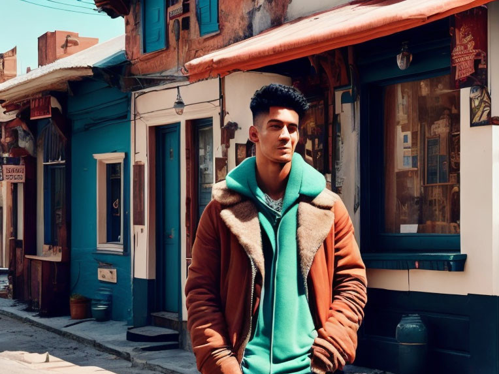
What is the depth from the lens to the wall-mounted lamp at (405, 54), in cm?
880.5
